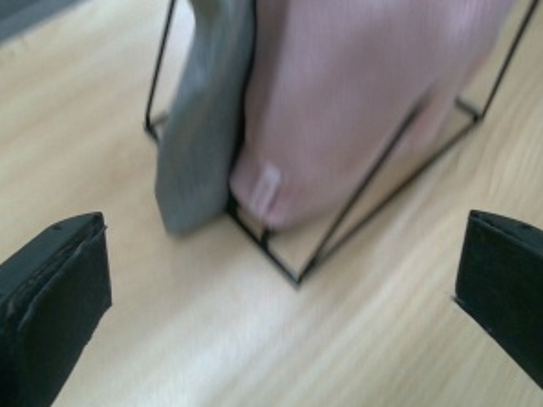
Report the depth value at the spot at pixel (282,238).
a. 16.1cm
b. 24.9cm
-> b
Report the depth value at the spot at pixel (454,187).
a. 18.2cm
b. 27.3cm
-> b
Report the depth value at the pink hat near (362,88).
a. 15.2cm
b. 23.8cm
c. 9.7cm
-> a
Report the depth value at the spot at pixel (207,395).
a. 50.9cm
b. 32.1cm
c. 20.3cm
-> c
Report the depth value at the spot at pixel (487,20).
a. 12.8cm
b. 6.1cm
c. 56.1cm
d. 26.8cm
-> a
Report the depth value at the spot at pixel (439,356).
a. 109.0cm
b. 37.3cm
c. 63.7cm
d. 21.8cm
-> d
